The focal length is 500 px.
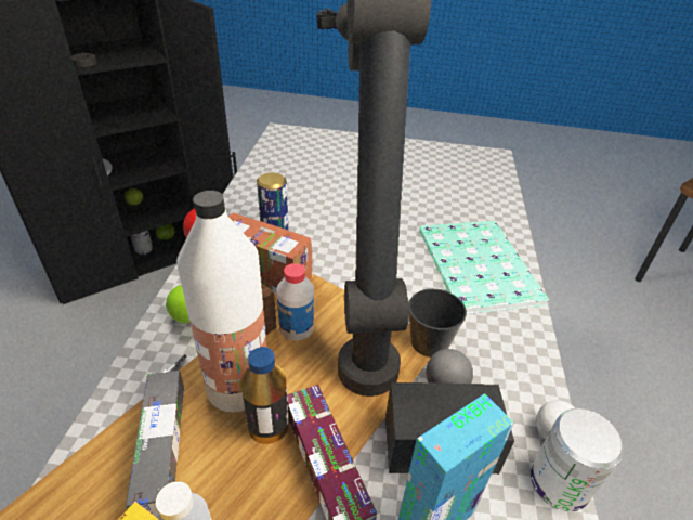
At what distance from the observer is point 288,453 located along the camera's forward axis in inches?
25.00

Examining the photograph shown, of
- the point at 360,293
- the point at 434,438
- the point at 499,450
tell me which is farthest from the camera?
the point at 360,293

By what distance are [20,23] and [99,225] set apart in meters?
0.65

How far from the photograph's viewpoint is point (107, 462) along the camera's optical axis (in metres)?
0.62

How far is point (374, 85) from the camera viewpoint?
51.8 centimetres

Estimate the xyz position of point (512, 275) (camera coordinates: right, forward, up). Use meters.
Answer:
(0.305, 0.900, -0.029)

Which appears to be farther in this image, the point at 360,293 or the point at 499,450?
the point at 360,293

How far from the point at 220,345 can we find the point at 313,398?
14.7 centimetres

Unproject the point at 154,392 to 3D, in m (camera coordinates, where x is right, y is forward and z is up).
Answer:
(-0.248, 0.655, -0.172)

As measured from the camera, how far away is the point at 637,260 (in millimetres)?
2180

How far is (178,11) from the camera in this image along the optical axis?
4.720ft

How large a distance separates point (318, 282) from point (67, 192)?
1153mm

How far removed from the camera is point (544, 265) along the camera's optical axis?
2.12m

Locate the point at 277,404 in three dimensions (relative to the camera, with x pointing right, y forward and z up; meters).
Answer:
(-0.082, 0.601, -0.173)

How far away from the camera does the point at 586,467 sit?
1.715 ft

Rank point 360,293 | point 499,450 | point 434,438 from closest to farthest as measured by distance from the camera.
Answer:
1. point 434,438
2. point 499,450
3. point 360,293

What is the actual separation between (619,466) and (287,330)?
1205 mm

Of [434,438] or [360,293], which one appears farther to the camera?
[360,293]

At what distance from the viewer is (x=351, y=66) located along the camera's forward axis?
70.4 centimetres

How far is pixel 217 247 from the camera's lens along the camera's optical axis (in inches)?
20.67

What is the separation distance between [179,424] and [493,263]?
59.8 cm

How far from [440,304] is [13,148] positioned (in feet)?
4.49
